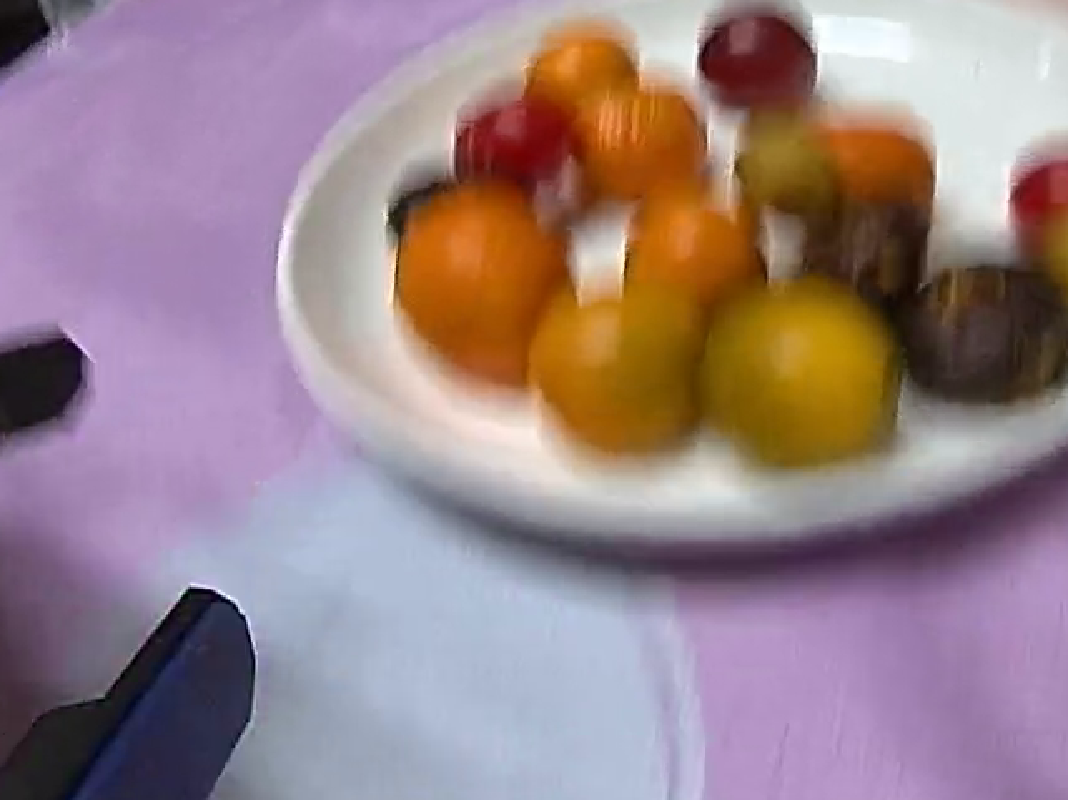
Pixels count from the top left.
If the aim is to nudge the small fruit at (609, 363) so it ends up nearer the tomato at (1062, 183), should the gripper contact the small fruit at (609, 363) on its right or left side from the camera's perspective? left
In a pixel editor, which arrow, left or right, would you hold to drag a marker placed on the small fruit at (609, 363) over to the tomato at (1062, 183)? right
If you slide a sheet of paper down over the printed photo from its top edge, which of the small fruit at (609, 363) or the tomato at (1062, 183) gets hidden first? the tomato
